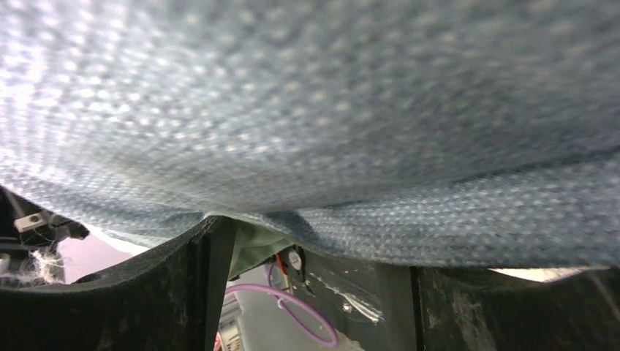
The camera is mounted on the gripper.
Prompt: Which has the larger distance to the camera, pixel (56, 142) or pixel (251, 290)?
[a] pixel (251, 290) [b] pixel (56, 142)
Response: a

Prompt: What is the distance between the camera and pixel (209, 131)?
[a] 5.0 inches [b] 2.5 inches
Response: b

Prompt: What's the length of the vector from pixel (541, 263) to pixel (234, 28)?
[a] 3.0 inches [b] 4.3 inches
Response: a

